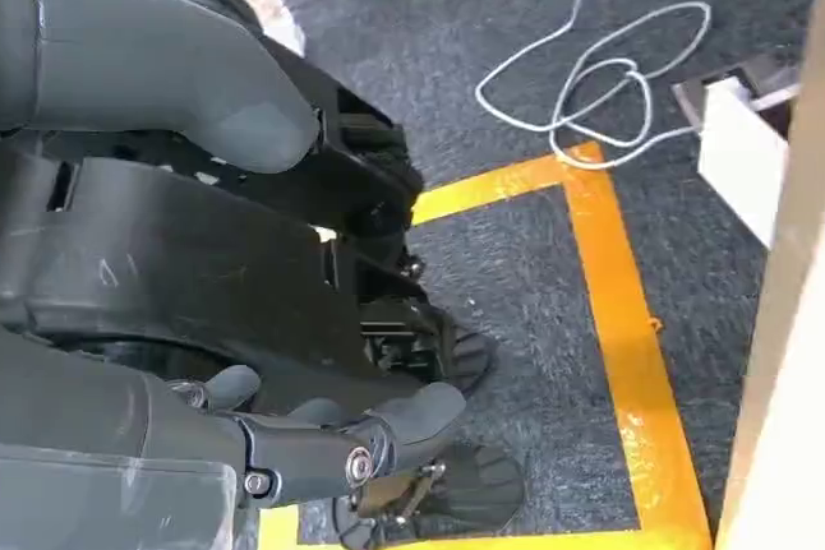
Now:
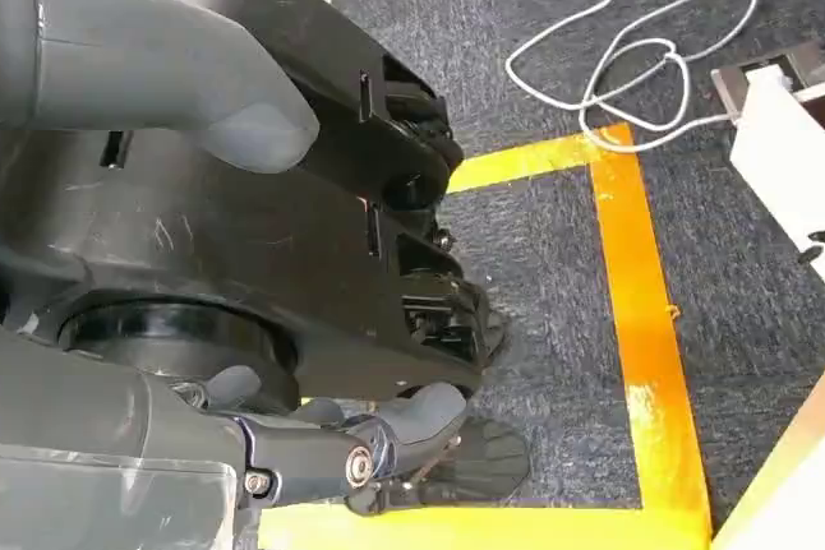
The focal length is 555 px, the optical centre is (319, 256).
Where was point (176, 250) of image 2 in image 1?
[122, 289]
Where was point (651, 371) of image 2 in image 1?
[639, 386]
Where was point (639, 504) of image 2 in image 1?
[637, 525]
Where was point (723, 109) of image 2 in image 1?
[687, 121]
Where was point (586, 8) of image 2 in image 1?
[549, 33]
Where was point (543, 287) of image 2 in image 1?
[526, 308]
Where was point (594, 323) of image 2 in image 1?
[579, 341]
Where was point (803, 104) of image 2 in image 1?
[759, 112]
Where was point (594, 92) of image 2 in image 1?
[562, 113]
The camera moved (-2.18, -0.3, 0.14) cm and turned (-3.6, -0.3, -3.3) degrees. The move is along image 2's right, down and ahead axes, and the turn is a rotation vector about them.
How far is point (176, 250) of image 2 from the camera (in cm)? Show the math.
Same point in image 1: (122, 289)
Lens distortion: small
Corrected for the turn = (122, 289) rotated by (3.6, 0.3, 3.3) degrees = (125, 243)
Disparity in x = 125 - 176 = -51 px
Pixels from centre = 125 - 319 = -194 px
Depth = (focal length · move right - pixels from centre · move ahead) / disparity = (555 · (-2.18) - (-194) · 0.14) / (-51) = (-1209.9 - (-27.16)) / (-51) = -1182.74 / (-51) = 23.2 cm
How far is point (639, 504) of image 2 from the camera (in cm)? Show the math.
Same point in image 1: (637, 525)
Lens distortion: small
Corrected for the turn = (637, 525) rotated by (3.6, 0.3, 3.3) degrees = (617, 501)
Disparity in x = 617 - 639 = -22 px
Pixels from centre = 617 - 319 = 298 px
Depth = (focal length · move right - pixels from centre · move ahead) / disparity = (555 · (-2.18) - 298 · 0.14) / (-22) = (-1209.9 - 41.72) / (-22) = -1251.62 / (-22) = 56.9 cm
